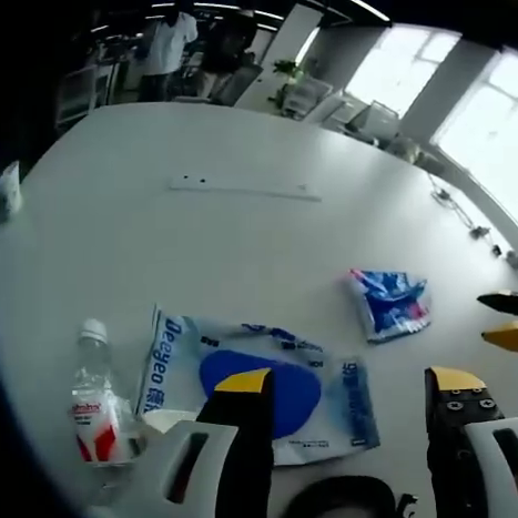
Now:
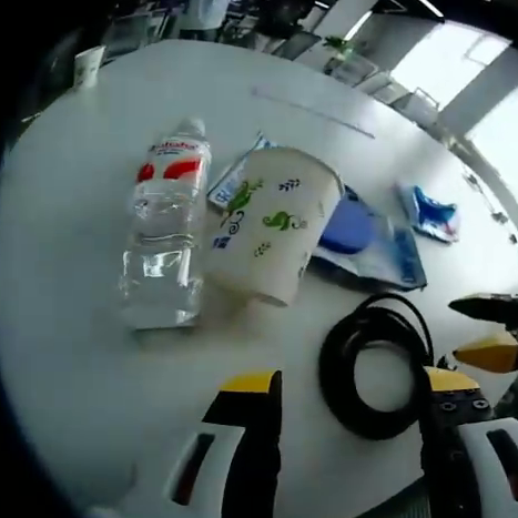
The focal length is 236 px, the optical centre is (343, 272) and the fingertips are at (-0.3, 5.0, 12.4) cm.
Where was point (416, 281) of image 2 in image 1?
[368, 442]
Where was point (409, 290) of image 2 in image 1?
[362, 450]
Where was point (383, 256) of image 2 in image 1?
[330, 419]
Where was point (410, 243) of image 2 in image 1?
[363, 389]
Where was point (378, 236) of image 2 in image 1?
[324, 390]
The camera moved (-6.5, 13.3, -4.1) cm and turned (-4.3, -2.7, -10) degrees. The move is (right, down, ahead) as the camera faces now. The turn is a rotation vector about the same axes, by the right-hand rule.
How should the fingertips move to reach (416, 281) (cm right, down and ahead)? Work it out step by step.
Match in image 1: (368, 442)
Lens distortion: too large to triangulate
Depth ≈ 22.0 cm
Right of the camera ≈ 7.1 cm
Down from the camera ≈ 0.8 cm
Offset = (right, down, depth) - fingertips = (7.1, 0.8, 22.0) - (-0.3, 5.0, 12.4) = (7.4, -4.2, 9.6) cm
If I closed now, would that point be between the fingertips? no
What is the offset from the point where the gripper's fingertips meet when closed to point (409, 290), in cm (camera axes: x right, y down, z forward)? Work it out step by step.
Match in image 1: (362, 450)
Lens distortion: too large to triangulate
Depth ≈ 22.2 cm
Right of the camera ≈ 6.4 cm
Down from the camera ≈ 1.7 cm
Offset = (right, down, depth) - fingertips = (6.4, 1.7, 22.2) - (-0.3, 5.0, 12.4) = (6.7, -3.3, 9.8) cm
If I closed now, would that point be between the fingertips? no
